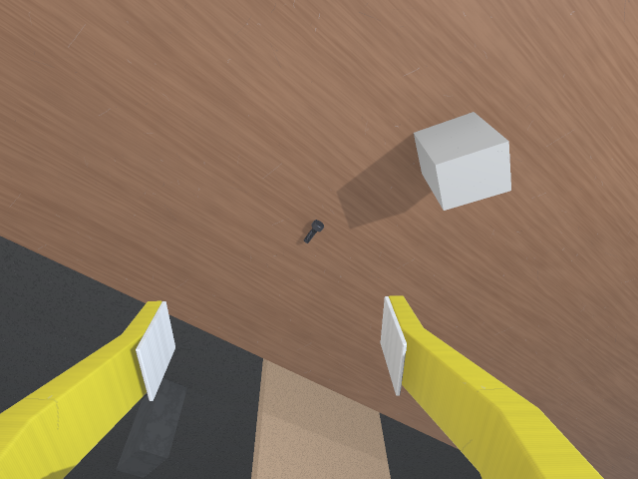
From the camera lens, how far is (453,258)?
1.273 ft

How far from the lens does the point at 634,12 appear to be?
0.265 m

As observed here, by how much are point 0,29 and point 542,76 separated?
15.44 inches

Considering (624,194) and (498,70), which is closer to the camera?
(498,70)

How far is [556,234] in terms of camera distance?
1.228 feet

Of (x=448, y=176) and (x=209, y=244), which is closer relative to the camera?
(x=448, y=176)

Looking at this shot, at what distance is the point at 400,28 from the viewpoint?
263mm

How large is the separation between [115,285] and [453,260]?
35.9cm

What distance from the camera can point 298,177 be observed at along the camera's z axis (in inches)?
12.86

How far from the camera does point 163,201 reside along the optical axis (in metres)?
0.335

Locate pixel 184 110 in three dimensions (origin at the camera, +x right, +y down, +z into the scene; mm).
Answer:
(-106, -101, 288)

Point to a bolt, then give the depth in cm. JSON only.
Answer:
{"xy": [314, 230], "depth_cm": 35.1}

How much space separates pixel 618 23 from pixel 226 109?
0.931 ft

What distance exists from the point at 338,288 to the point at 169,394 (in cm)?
193.9

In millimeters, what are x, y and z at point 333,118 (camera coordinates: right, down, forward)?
(11, -96, 298)

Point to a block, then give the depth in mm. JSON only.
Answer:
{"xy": [464, 161], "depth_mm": 257}

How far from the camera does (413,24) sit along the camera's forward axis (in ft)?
0.860

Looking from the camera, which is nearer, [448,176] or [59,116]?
[448,176]

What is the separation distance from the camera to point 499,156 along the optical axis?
0.256 m
